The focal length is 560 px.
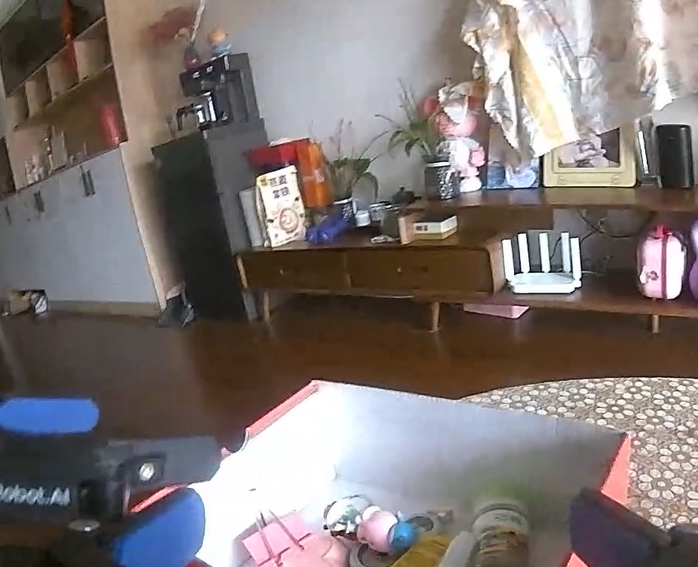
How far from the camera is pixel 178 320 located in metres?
2.602

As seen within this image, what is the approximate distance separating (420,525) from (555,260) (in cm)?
148.2

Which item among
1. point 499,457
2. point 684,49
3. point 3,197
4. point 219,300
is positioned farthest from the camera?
point 3,197

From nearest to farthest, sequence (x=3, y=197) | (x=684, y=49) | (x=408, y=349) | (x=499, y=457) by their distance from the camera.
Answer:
(x=499, y=457) → (x=684, y=49) → (x=408, y=349) → (x=3, y=197)

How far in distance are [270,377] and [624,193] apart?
1.286m

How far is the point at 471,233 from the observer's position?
5.837ft

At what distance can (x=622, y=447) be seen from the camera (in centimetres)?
29.2

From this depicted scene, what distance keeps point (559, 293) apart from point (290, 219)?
3.584 feet

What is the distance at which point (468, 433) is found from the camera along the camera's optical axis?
15.08 inches

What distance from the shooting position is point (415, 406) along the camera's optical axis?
408mm

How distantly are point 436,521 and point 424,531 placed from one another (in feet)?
0.060

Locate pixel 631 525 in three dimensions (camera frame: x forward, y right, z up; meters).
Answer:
(0.085, 0.051, -0.042)

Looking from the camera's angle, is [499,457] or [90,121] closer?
[499,457]

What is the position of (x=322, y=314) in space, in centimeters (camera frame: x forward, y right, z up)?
(231.5, -10.8, -12.8)

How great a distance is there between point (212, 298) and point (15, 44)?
250.5 cm

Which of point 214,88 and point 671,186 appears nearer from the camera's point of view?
point 671,186

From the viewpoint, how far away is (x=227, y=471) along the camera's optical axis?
382mm

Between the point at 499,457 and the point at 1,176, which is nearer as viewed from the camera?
the point at 499,457

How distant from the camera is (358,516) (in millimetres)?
376

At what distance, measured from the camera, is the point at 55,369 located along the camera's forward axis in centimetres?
243.6

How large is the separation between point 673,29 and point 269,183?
1533mm

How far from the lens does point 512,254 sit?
174.0 centimetres

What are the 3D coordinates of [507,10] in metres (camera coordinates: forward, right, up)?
(1.556, 0.468, 0.868)
